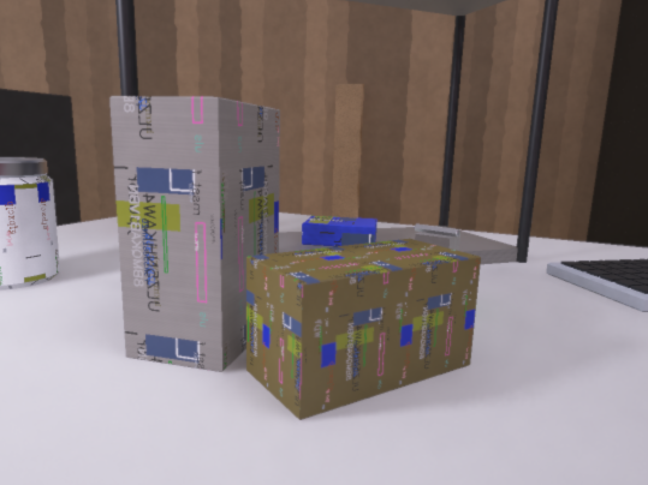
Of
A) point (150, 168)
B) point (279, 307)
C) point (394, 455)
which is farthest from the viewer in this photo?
point (150, 168)

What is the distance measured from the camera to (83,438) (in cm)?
22.8

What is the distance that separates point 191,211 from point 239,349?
0.321 ft

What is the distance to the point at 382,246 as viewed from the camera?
32.2cm

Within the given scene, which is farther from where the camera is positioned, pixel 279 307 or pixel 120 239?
pixel 120 239

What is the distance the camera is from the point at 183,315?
0.972 ft

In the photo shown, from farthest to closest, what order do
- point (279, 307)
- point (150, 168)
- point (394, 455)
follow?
point (150, 168) > point (279, 307) > point (394, 455)

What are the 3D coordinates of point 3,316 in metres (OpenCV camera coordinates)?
(-0.247, 0.057, 0.379)

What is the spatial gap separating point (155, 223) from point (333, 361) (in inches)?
5.18

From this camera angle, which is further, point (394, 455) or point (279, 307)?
point (279, 307)

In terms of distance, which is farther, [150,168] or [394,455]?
[150,168]

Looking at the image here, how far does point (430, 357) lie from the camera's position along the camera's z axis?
0.294m

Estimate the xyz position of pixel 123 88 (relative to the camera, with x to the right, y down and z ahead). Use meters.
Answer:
(-0.166, -0.128, 0.410)

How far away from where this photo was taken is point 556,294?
478mm

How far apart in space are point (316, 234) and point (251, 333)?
12.04 inches

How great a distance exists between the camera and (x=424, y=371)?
29.4cm

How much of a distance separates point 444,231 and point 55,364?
0.302 m

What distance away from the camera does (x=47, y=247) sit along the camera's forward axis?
462 mm

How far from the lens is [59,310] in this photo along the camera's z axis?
0.395 m

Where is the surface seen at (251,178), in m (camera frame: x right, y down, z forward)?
(-0.046, -0.041, 0.318)

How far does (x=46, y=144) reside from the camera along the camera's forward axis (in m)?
2.024

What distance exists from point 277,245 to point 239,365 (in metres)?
0.103

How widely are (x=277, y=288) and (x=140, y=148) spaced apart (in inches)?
4.54
